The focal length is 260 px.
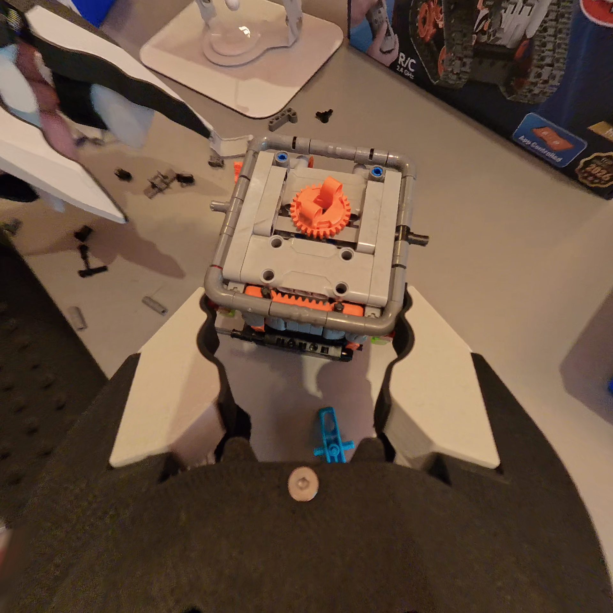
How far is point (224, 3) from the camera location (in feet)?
1.127

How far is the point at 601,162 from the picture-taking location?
20.4 centimetres

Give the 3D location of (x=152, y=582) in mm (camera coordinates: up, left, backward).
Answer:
(-41, 23, -38)

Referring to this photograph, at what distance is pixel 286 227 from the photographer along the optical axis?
0.120 m

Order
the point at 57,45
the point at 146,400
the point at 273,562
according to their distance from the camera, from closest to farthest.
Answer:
1. the point at 273,562
2. the point at 146,400
3. the point at 57,45

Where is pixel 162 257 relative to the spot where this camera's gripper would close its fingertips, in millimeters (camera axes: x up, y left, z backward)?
(32, 139, -95)

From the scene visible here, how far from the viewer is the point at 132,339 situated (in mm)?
226

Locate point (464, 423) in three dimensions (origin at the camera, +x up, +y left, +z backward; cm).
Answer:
(-2.9, -4.0, -6.5)

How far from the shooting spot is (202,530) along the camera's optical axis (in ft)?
0.143

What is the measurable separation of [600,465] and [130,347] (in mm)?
356

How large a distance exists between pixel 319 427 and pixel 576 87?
0.309 m

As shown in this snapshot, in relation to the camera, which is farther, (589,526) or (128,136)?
(128,136)

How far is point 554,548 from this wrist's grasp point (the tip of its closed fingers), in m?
0.129

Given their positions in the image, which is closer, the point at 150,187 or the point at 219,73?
the point at 150,187

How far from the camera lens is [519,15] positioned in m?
0.182

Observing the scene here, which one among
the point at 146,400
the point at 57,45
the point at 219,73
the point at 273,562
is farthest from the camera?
the point at 219,73

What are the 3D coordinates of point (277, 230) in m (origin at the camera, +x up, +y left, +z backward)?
(0.036, 0.013, -0.121)

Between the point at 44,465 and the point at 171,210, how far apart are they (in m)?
0.231

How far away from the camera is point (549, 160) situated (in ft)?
0.754

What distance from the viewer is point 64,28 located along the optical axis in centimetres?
15.0

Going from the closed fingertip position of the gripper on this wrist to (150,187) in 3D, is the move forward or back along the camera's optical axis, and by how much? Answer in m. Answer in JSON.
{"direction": "forward", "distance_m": 0.119}

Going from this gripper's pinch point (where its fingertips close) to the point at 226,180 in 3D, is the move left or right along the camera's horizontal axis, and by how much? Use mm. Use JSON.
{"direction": "left", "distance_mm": 84}

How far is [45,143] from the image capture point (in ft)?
0.401

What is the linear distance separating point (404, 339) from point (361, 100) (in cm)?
30.0

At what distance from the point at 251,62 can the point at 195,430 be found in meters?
0.408

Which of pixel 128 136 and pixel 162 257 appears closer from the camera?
pixel 128 136
